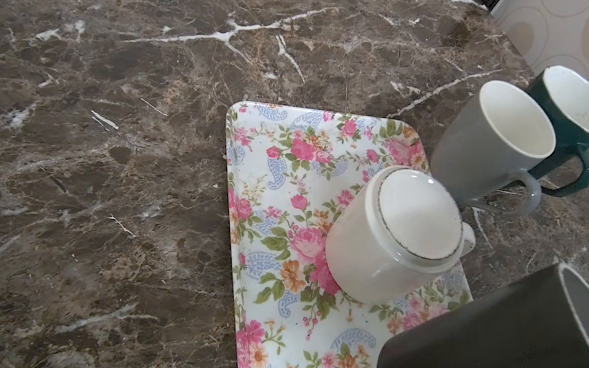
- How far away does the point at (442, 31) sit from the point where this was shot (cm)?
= 56.2
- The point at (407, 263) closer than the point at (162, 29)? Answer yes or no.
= Yes.
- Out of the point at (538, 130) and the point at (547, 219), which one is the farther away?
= point at (547, 219)
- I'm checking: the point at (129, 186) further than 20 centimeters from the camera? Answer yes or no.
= Yes.
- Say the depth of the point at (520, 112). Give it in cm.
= 32.9
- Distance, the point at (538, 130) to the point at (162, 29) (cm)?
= 37.9
